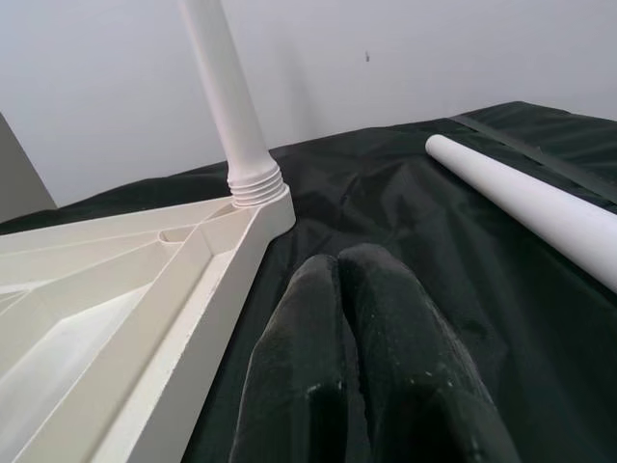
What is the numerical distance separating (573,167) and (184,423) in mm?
390

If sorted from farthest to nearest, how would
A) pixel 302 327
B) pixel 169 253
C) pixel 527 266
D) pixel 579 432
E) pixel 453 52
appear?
pixel 453 52 → pixel 169 253 → pixel 527 266 → pixel 579 432 → pixel 302 327

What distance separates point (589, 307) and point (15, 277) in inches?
19.38

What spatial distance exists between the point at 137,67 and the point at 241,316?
437mm

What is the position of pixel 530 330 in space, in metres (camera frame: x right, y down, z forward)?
(0.120, 0.056, 0.205)

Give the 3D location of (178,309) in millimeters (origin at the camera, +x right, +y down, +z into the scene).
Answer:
(-96, 63, 290)

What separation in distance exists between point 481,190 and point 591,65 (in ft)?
1.045

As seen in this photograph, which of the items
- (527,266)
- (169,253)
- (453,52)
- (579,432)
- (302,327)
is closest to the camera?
(302,327)

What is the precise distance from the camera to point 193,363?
20.9cm

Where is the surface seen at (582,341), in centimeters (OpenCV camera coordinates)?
(14.0, 5.9, 19.4)

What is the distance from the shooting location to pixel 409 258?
287 millimetres

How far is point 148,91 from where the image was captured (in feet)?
1.817

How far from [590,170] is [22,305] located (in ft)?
1.658

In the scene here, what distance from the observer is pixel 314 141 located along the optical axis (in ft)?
1.862

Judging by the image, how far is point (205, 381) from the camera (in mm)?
215

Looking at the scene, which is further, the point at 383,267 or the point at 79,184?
the point at 79,184

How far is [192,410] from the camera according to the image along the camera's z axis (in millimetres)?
199

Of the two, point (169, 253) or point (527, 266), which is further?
point (169, 253)

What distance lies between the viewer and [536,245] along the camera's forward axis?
0.890 feet

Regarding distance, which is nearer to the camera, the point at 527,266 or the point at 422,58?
the point at 527,266

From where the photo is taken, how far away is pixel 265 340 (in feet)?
0.218

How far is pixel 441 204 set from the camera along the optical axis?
349 millimetres

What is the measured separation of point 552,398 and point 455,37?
46.2 cm
